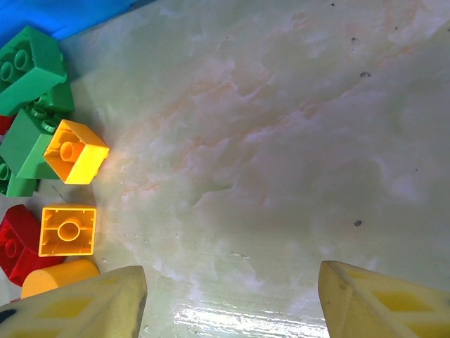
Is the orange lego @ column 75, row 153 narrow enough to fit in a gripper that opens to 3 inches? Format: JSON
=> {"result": true}
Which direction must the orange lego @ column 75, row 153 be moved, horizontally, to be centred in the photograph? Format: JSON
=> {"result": "right"}
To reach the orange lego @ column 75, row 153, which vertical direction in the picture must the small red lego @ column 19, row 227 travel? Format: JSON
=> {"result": "up"}
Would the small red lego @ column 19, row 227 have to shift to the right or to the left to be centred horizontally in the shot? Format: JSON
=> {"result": "right"}
